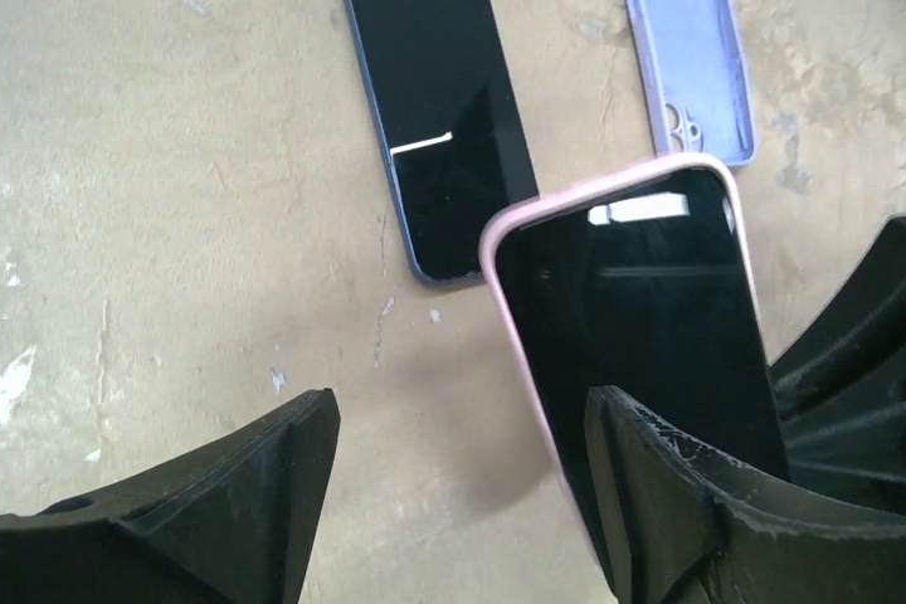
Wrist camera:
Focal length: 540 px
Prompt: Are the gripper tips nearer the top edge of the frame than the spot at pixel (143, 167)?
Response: No.

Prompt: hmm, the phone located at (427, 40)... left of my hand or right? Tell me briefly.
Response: Left, judging by the image.

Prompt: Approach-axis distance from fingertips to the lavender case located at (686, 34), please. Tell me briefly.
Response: 10.0 in ahead.

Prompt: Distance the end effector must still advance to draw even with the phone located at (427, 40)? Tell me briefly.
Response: Close to 6.7 in.

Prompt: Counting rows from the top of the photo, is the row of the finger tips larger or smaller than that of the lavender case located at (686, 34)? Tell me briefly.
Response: The row number is larger for the finger tips.

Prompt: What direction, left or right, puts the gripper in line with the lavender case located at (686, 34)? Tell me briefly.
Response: The lavender case located at (686, 34)? right.

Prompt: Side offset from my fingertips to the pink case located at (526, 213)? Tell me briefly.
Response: That's 0.7 in right.

